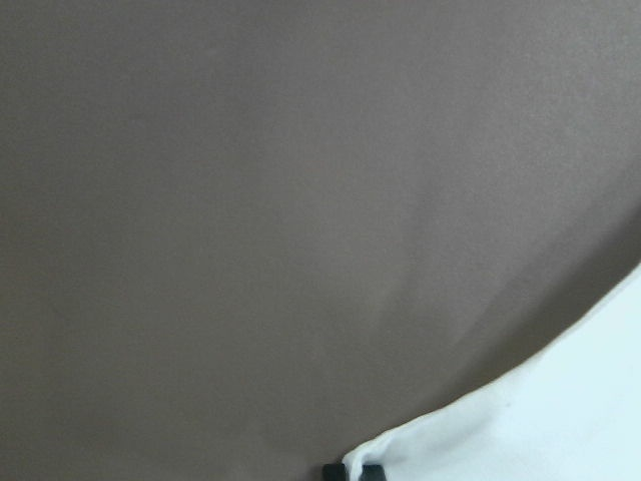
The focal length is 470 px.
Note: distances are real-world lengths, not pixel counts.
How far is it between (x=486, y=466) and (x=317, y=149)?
121mm

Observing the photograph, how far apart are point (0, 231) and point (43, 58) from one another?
0.060 m

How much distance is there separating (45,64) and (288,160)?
8.8 cm

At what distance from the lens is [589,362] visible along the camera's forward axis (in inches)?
6.22

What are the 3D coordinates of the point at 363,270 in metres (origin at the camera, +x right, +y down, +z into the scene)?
(0.014, 0.009, 0.159)

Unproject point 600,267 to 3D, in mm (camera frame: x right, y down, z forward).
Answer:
(98, 8, 164)

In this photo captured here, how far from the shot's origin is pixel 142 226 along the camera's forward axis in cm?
15.6

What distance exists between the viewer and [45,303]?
153 millimetres

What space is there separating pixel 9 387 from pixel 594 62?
23.0cm

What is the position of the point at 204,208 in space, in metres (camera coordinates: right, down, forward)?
(-0.039, -0.012, 0.158)

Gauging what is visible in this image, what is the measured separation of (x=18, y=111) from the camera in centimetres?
15.6

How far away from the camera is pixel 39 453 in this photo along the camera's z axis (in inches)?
5.92

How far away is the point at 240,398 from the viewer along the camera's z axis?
0.155 metres

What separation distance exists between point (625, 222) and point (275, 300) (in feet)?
0.415

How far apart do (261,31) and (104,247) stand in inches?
3.59

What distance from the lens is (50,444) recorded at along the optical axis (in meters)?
0.151

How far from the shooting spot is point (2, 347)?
15.2cm

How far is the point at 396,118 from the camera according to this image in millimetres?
163
